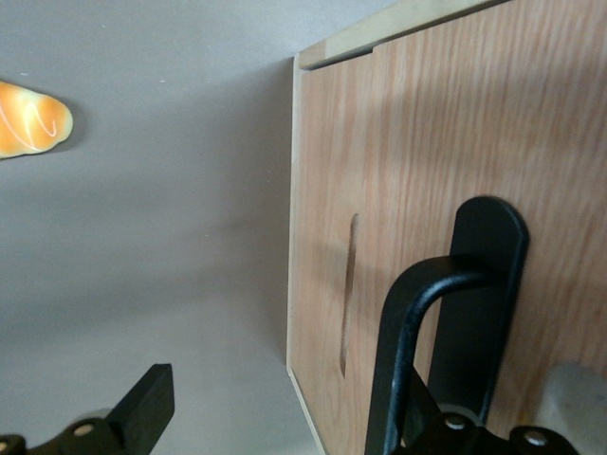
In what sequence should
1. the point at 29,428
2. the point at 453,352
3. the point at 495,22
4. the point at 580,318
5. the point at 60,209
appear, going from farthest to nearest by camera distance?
the point at 29,428 → the point at 60,209 → the point at 453,352 → the point at 495,22 → the point at 580,318

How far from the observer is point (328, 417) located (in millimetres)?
300

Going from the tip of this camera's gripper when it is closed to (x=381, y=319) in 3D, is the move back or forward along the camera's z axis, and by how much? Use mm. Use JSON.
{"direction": "back", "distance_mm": 28}

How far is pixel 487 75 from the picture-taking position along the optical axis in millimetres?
123

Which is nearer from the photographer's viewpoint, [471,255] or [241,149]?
[471,255]

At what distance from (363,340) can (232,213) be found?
7.31 inches

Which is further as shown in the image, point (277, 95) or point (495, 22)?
point (277, 95)

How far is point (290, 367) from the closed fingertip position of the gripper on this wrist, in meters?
0.273

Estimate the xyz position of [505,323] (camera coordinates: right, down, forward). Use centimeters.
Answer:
(6.6, 3.0, 12.1)

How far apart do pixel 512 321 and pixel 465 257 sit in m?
0.026

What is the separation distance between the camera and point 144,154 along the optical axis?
1.036 ft

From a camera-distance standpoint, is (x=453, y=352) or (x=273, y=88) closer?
(x=453, y=352)

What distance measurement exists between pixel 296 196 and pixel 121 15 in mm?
202

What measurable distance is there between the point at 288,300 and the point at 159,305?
0.430 feet

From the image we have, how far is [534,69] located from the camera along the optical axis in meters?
0.106

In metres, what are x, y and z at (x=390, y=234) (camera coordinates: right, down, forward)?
(0.044, 0.001, 0.192)

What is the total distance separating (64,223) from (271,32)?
0.242 metres

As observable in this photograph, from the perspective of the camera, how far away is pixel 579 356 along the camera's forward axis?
0.100 meters

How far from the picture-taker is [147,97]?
30.3 centimetres

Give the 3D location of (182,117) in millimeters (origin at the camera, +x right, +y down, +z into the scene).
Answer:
(-107, -100, 316)

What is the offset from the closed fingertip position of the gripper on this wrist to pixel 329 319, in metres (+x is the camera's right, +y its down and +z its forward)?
(0.030, 0.015, 0.124)

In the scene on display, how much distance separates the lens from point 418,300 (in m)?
0.121

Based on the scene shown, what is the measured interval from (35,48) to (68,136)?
0.064 m

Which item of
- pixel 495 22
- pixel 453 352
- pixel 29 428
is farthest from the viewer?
pixel 29 428

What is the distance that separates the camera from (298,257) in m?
0.364

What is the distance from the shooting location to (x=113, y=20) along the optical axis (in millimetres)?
281

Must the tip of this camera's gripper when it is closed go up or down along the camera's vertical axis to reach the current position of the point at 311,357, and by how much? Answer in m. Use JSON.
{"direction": "down", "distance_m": 0.063}
